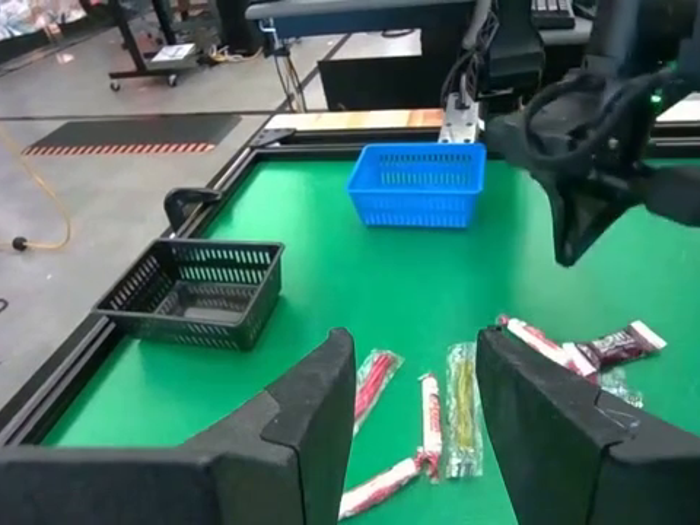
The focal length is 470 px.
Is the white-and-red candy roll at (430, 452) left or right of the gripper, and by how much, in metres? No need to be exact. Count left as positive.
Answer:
-0.03
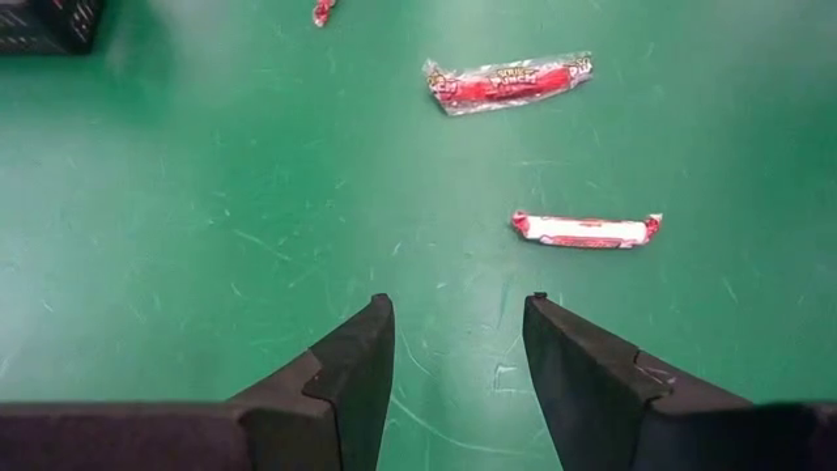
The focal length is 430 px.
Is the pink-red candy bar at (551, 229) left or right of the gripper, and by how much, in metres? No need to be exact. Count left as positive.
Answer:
-0.06
